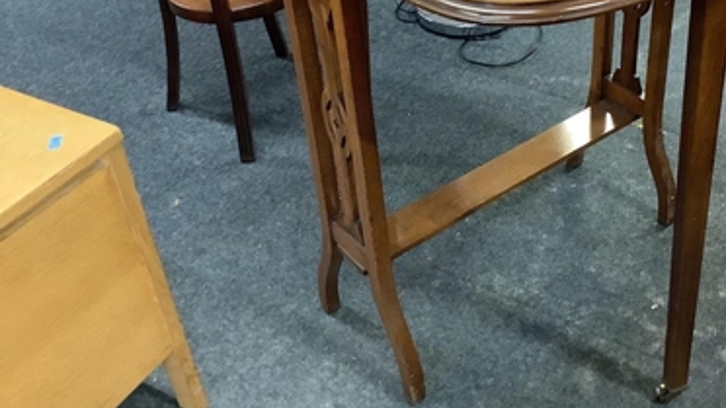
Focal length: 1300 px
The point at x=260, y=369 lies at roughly 1.87 meters from the camera.
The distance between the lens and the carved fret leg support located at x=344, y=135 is 1.71 meters.
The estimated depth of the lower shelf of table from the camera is 1.92 meters.
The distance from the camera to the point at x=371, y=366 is 1.87 meters.
